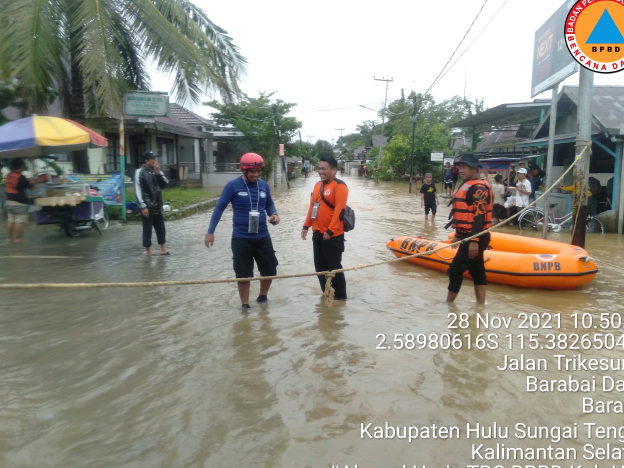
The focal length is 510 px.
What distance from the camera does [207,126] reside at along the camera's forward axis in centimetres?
3116

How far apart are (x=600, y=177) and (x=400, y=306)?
9.86m

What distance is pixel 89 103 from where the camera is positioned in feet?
36.1

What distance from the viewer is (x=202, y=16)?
1217 cm

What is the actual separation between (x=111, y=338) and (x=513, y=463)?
3734 mm

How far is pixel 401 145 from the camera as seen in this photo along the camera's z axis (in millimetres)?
37254

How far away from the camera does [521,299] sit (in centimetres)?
641

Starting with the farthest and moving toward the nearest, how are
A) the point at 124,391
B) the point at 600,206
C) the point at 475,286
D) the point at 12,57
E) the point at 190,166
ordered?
1. the point at 190,166
2. the point at 600,206
3. the point at 12,57
4. the point at 475,286
5. the point at 124,391

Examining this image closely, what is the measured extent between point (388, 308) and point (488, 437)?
114 inches

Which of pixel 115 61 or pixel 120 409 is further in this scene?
pixel 115 61

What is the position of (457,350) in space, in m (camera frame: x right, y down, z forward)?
(1.36, 1.08, 4.70)

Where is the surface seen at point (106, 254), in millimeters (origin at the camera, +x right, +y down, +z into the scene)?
(-3651, 357, 9054)

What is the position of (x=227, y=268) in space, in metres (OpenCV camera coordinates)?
(-1.38, 0.57, 8.26)

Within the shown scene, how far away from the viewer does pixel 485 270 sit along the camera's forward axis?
23.0 feet

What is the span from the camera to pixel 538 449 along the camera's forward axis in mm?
3087

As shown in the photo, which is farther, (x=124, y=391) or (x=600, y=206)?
(x=600, y=206)

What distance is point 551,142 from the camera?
9.50 meters

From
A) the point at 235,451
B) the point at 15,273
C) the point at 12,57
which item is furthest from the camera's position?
the point at 12,57

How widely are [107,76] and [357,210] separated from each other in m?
11.1

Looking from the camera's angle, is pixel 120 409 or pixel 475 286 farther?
pixel 475 286

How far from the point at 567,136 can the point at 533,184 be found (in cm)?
159

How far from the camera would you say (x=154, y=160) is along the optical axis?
8556 mm

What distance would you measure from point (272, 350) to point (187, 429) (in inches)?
56.2
